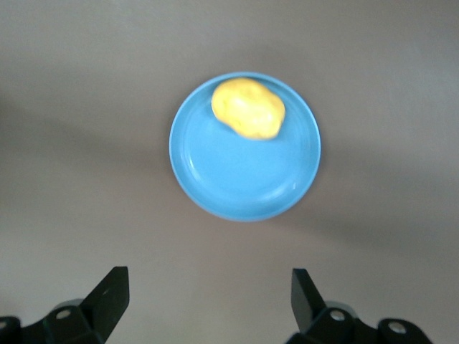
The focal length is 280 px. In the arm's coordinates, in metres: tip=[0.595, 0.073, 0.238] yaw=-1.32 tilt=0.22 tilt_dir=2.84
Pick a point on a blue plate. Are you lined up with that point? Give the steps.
Blue plate: at (242, 179)
Going straight down, the gripper lands at: (241, 165)
Gap right in the image ~ 0.001 m
Gap up in the image ~ -0.020 m
Image right, in the arm's axes = (cos(yaw), sin(yaw)) = (cos(-1.32), sin(-1.32)) = (0.248, -0.969)
Image up, in the arm's axes = (-sin(yaw), cos(yaw)) = (0.969, 0.248)
Move = gap right * image right + gap up * image up = 0.001 * (0.248, -0.969) + (-0.020) * (0.969, 0.248) = (-0.019, -0.006) m
New position = tip + move = (0.595, 0.073) + (-0.019, -0.006) = (0.576, 0.067) m
Length of the move = sqrt((-0.019)**2 + (-0.006)**2) = 0.01992 m
Lined up (within 0.02 m)? 0.01992 < 0.02, so yes
